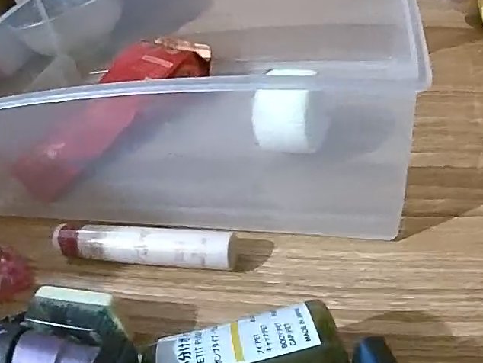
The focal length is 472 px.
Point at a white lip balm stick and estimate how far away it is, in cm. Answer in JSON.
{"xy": [147, 246], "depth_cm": 18.6}
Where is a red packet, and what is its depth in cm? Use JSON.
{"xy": [97, 121], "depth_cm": 16.5}
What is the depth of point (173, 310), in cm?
17.7
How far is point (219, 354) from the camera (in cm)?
11.3
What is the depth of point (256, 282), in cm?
18.0
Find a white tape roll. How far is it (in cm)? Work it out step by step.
Position in the image: (284, 117)
Endpoints: (252, 121), (329, 121)
Span in pixels = 329 − 252 = 77 px
Actual span ≈ 2.5 cm
Depth = focal length × actual span / span in pixels = 472 × 2.5 / 77 = 15.3 cm
